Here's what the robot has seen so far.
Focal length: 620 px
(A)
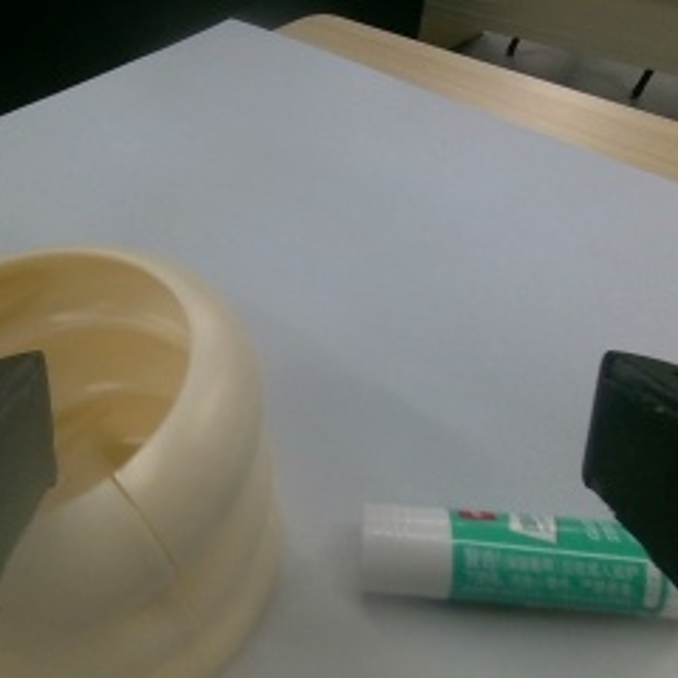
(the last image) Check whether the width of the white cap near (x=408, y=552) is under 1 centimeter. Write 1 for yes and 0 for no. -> 0
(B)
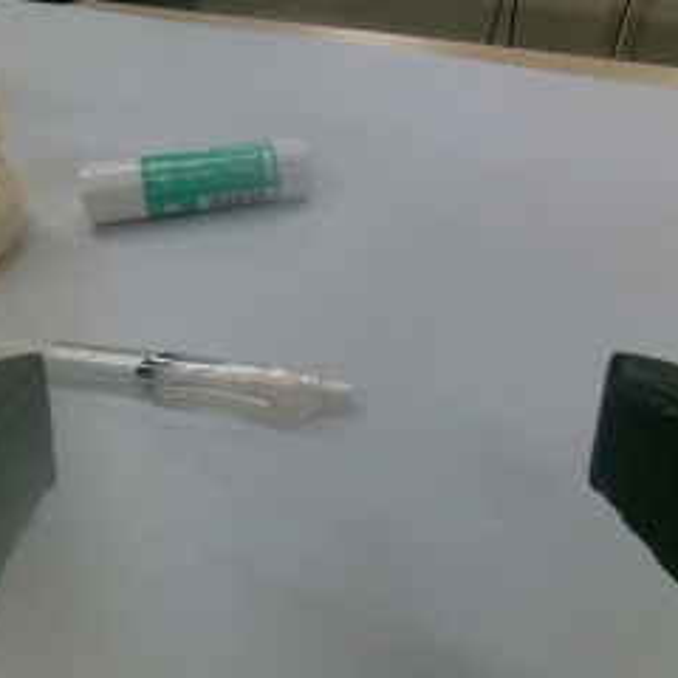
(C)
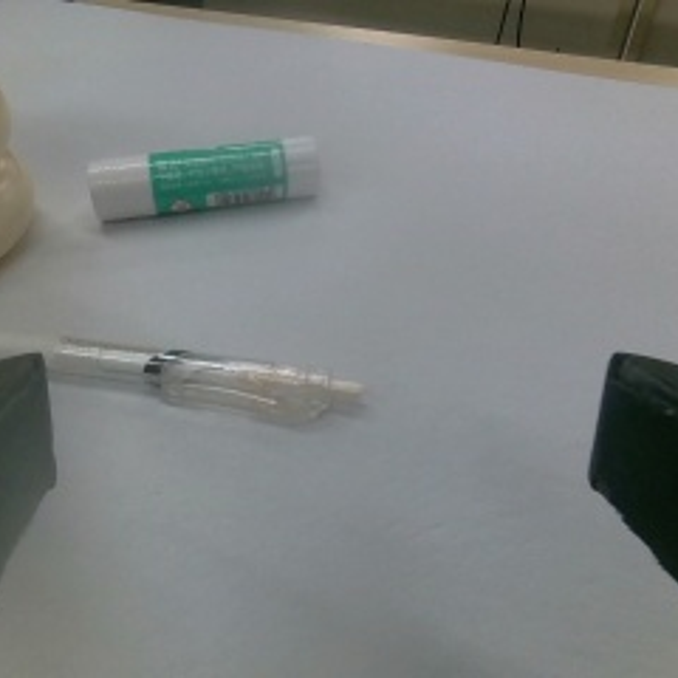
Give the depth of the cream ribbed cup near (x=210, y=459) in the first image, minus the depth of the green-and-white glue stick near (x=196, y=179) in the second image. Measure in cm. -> -13.2 centimeters.
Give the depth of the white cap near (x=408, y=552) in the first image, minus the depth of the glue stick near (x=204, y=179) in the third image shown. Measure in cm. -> -7.9 centimeters.
